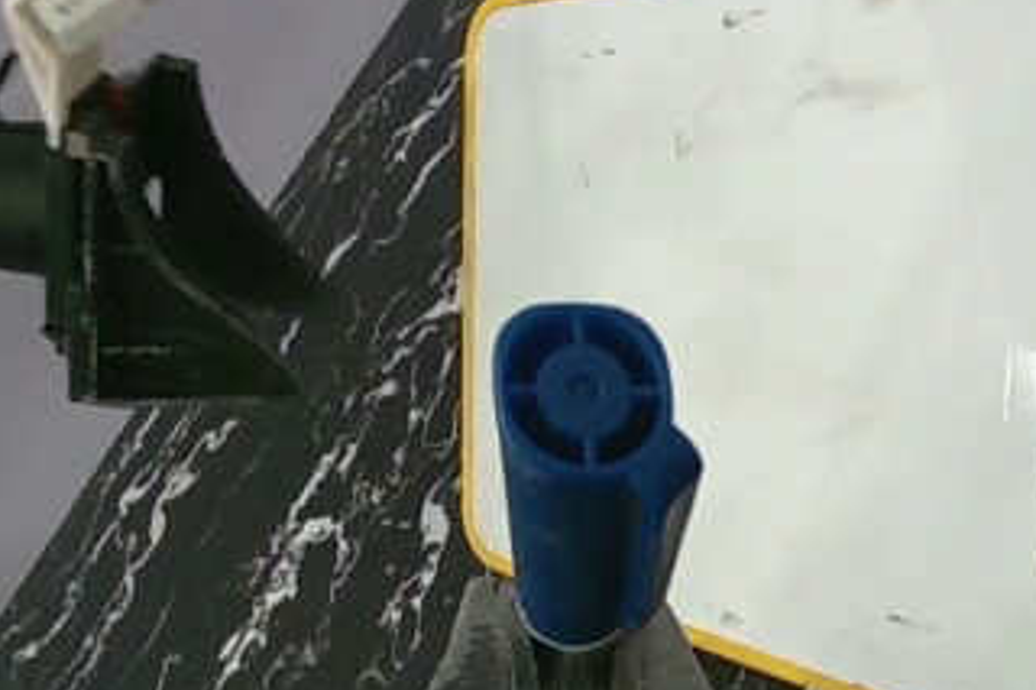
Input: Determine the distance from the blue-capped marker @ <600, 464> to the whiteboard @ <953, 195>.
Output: 251 mm.
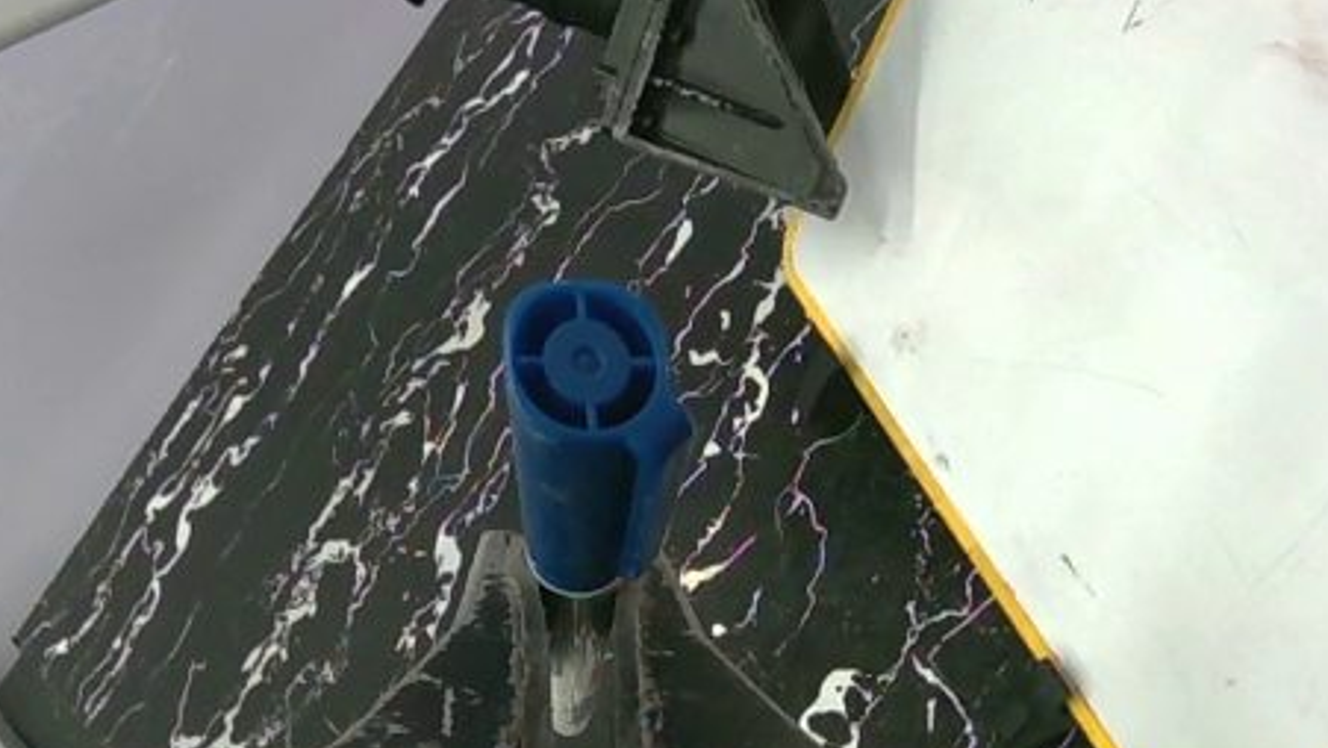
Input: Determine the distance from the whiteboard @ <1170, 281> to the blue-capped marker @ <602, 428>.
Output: 266 mm.
